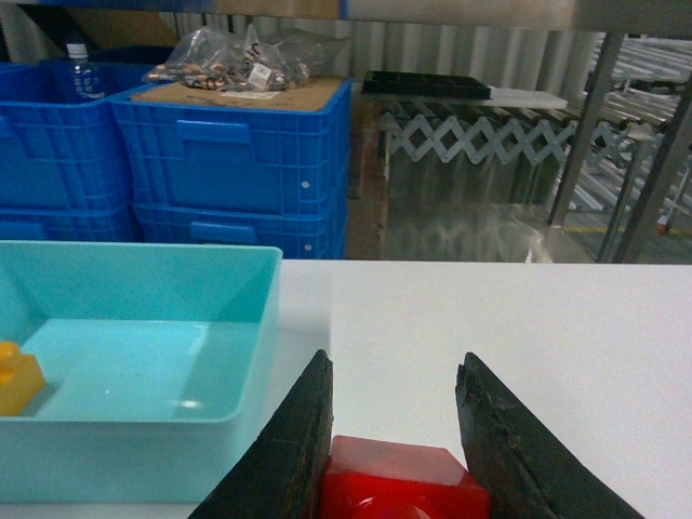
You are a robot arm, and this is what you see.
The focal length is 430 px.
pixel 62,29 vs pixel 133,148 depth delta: 26 inches.
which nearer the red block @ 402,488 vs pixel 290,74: The red block @ 402,488.
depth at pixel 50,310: 20 inches.
